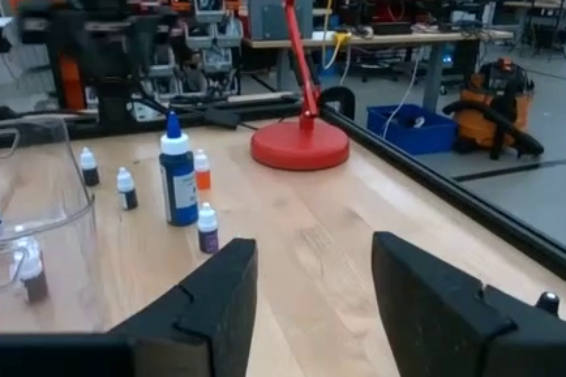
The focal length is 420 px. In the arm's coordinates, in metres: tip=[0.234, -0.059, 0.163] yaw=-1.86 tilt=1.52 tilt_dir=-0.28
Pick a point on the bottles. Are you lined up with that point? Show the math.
Bottles: pixel (209, 231)
Spot straight below the gripper: below the picture
Gap right in the picture ~ -0.078 m
Gap up in the picture ~ 0.255 m
Picture right, in the arm's axes = (cos(yaw), sin(yaw)) = (cos(-1.86), sin(-1.86)) = (-0.285, -0.958)
Picture up, in the arm's axes = (-sin(yaw), cos(yaw)) = (0.958, -0.285)
Move = gap right * picture right + gap up * picture up = -0.078 * (-0.285, -0.958) + 0.255 * (0.958, -0.285) = (0.267, 0.002) m
Goal = tip + move = (0.234, -0.059) + (0.267, 0.002) = (0.501, -0.057) m
Length of the move = sqrt(0.267**2 + 0.002**2) = 0.267 m
Lined up (within 0.02 m)? 0.267 >= 0.02, so no
